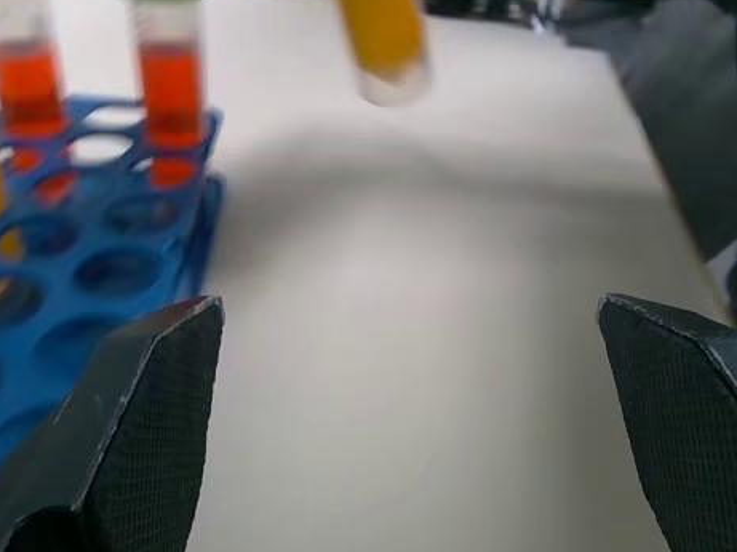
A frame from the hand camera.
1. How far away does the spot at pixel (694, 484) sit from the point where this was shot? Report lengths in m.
0.075 m
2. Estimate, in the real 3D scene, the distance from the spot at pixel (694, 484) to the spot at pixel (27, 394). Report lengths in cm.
15.6 cm
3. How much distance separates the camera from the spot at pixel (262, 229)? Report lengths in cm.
30.9 cm
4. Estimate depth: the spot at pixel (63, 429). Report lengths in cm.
6.3 cm
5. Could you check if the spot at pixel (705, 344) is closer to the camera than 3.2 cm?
no
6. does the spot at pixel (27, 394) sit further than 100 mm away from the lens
yes
